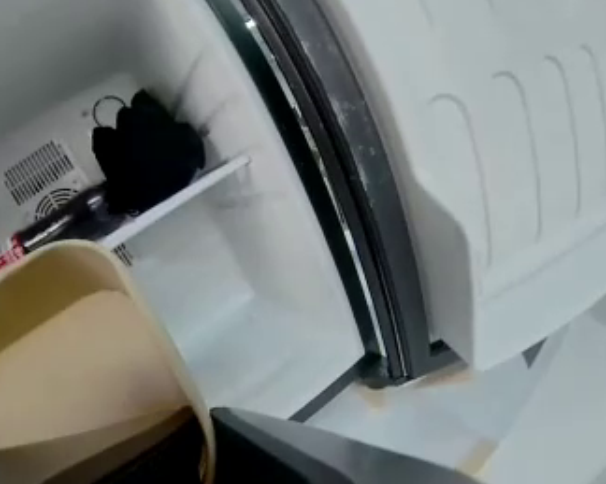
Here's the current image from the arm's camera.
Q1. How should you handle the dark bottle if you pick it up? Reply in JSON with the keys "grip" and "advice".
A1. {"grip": "around the body, firm but gentle", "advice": "lift it clear of the shelf slowly and avoid shaking or squeezing it"}

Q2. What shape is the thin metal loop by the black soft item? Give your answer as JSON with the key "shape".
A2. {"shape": "ring"}

Q3. Find the depth of the spot at (2, 255). Report lengths in inches.
A3. Around 6.9 in

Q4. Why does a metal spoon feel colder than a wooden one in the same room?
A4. Metal conducts heat away from your hand faster than wood does, so it feels colder even at the same temperature.

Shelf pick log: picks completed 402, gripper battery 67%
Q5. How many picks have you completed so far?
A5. I have completed 402 picks.

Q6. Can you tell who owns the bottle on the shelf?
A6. No, I can't tell who owns the bottle from what I see.

